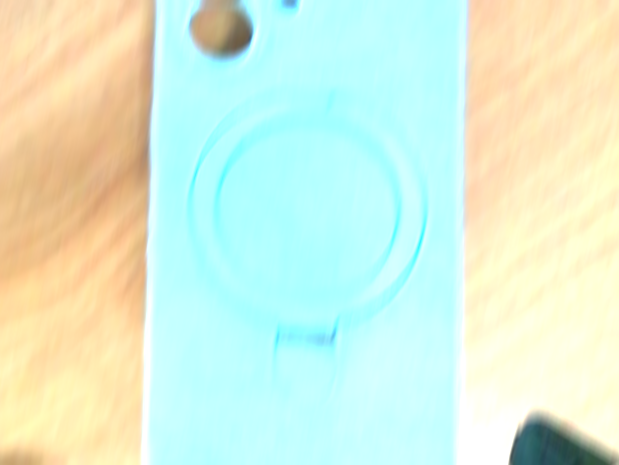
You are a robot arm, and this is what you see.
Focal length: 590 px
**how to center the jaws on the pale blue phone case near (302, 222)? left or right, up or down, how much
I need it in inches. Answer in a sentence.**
Along its own axes, the gripper should go toward the pale blue phone case near (302, 222) by 0.6 inches to the right and 0.4 inches up.

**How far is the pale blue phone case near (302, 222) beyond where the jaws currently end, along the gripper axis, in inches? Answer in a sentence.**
Ignoring sideways offset, the pale blue phone case near (302, 222) is ahead of the fingertips along the gripper's pointing direction by 2.3 inches.

